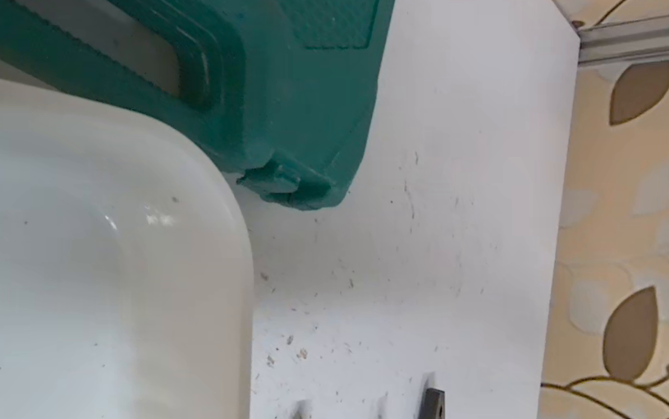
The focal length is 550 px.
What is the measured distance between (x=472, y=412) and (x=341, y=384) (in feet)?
0.650

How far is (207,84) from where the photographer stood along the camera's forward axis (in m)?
0.224

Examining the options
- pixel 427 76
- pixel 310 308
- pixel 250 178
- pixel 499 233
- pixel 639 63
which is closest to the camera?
pixel 250 178

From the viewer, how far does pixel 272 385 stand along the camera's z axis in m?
0.295

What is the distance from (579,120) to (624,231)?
0.480 feet

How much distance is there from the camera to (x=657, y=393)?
0.608m

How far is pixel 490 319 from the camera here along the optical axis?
505 mm

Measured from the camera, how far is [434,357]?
0.429 metres

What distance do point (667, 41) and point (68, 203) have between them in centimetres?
67.0

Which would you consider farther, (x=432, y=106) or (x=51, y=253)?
(x=432, y=106)

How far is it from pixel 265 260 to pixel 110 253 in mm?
88

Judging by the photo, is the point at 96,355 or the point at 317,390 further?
the point at 317,390

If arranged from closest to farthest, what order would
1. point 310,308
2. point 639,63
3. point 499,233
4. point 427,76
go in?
point 310,308
point 427,76
point 499,233
point 639,63

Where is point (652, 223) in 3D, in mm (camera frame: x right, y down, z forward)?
(374, 19, 642)

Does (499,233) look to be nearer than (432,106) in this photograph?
No

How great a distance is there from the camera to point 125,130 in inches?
6.47

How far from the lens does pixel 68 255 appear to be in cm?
21.0

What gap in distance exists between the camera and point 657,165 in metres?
0.652

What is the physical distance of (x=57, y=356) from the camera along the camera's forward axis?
0.207m

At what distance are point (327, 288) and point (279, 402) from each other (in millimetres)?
69

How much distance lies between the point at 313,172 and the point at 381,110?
0.138 meters

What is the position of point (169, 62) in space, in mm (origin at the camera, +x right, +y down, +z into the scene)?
(-69, -56, 241)

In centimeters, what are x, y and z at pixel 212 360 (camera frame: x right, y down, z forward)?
(-4.6, 5.3, 20.0)
